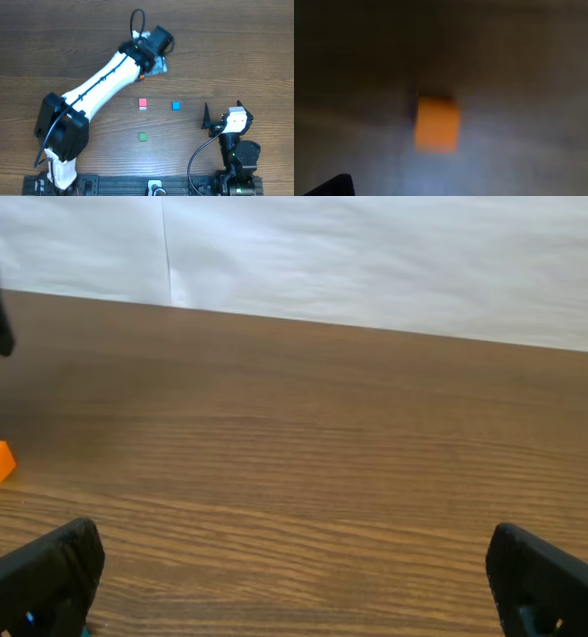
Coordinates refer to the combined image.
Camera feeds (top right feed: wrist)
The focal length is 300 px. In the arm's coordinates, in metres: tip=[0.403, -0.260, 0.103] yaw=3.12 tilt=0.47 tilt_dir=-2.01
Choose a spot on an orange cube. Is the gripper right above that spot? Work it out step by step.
Orange cube: pixel (436, 123)
Going straight down, the gripper lands at: (451, 139)
Gap right in the picture ~ -0.009 m
Gap up in the picture ~ 0.010 m
Picture right, in the arm's axes = (cos(yaw), sin(yaw)) = (cos(3.12), sin(3.12)) = (-1.000, 0.022)
Picture up, in the arm's axes = (-sin(yaw), cos(yaw)) = (-0.022, -1.000)
Move = gap right * picture right + gap up * picture up = -0.009 * (-1.000, 0.022) + 0.010 * (-0.022, -1.000) = (0.009, -0.010) m
Target = tip + move = (0.403, -0.260) + (0.009, -0.010) = (0.412, -0.270) m
Distance to move = sqrt(0.009**2 + (-0.010)**2) = 0.013 m
Lined up (within 0.02 m)? 0.013 < 0.02, so yes
